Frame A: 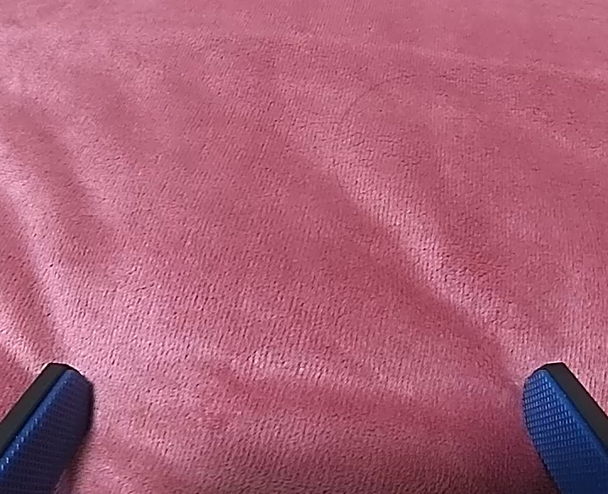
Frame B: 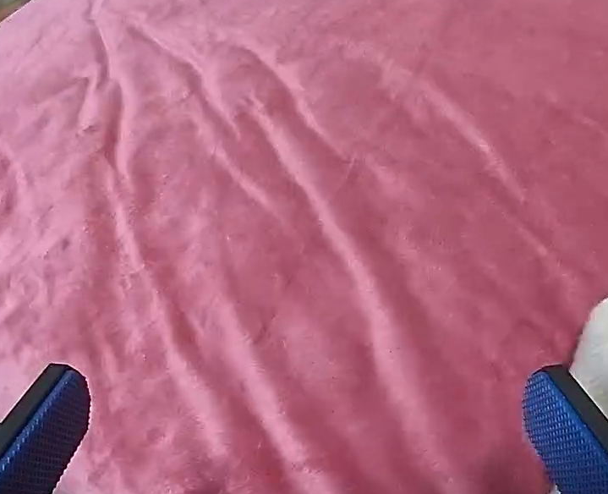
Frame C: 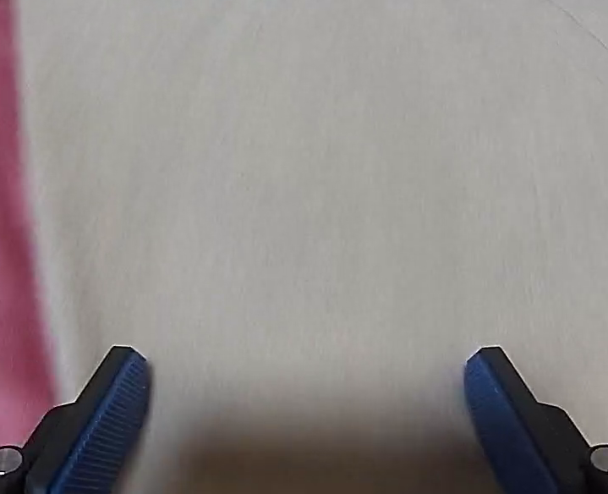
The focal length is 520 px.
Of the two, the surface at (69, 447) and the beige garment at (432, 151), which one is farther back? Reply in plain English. I'd go with the beige garment at (432, 151).
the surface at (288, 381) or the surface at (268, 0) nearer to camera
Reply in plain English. The surface at (288, 381), it seems.
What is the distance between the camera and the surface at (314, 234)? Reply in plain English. Somewhere near 13.8 cm.
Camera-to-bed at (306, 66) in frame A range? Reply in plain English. It's 15.0 cm away.
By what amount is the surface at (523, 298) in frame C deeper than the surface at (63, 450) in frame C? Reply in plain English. That's about 5.6 cm.
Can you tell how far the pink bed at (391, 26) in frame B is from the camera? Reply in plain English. Its depth is about 35.0 cm.
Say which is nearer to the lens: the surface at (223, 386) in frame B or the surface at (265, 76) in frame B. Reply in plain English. The surface at (223, 386) in frame B is nearer the lens.
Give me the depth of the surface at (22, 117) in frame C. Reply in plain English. Roughly 15.6 cm from the viewpoint.
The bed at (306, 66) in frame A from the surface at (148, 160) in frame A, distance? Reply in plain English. 5.5 cm or so.
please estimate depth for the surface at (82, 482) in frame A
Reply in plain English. Roughly 8.4 cm.
